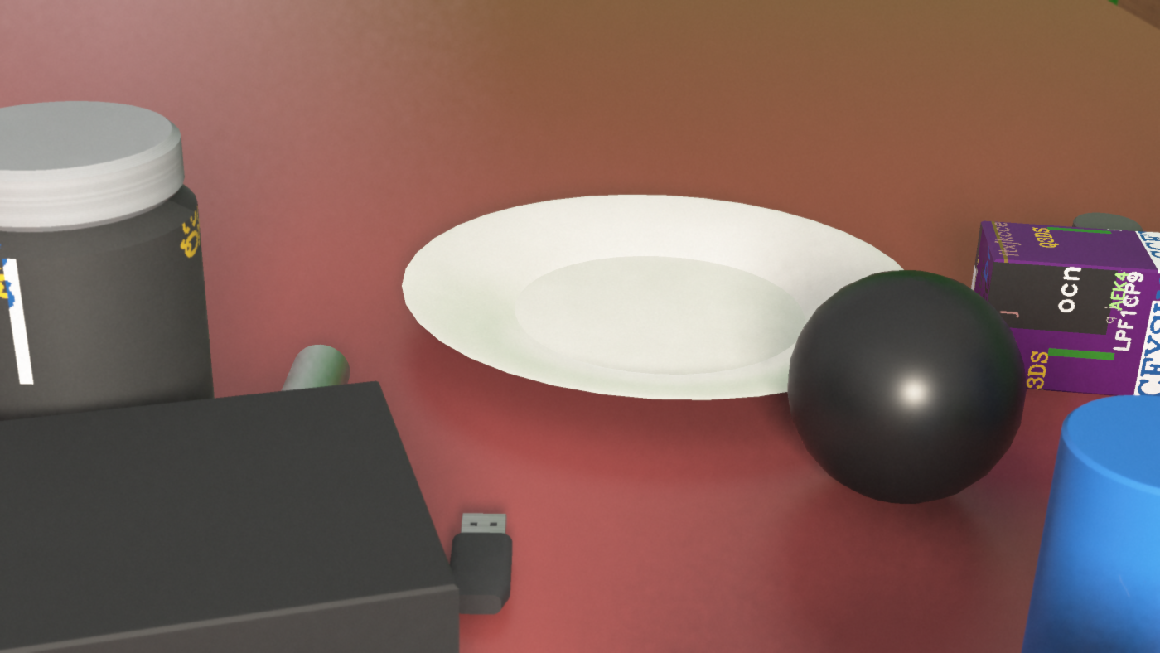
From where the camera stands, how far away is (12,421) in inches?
13.65

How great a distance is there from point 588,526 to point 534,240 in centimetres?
19.1

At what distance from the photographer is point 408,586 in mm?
290

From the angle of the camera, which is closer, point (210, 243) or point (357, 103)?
point (210, 243)

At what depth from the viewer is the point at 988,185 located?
2.261 ft

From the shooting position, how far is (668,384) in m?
0.47

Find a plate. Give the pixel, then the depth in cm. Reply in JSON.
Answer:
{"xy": [635, 292], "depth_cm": 55.4}

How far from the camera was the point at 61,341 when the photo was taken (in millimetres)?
356

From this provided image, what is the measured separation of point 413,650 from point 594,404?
0.638 feet

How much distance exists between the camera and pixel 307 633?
0.29 m

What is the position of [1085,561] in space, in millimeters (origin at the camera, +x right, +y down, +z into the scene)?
(96, 45, 285)

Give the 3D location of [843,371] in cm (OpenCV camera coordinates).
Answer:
(7.0, 1.2, 40.1)

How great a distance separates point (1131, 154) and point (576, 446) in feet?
1.34

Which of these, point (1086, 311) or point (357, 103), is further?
point (357, 103)

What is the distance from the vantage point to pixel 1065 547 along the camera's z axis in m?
0.29

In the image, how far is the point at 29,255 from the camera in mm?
347

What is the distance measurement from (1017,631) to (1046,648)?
7.9 cm
